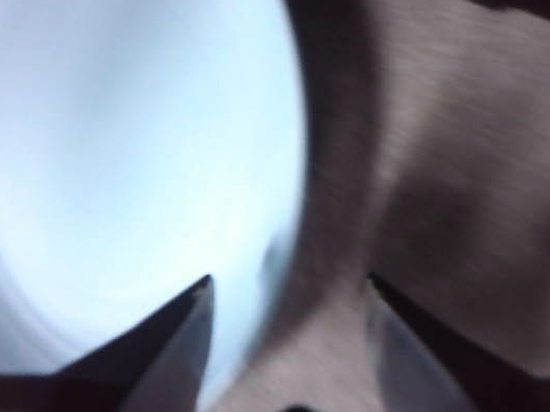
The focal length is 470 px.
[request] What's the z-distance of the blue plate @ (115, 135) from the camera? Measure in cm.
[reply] 17.1 cm
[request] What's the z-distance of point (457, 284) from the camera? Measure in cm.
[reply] 12.1 cm
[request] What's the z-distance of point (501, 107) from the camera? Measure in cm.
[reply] 11.4 cm
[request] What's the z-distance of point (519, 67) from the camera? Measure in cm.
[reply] 11.1 cm
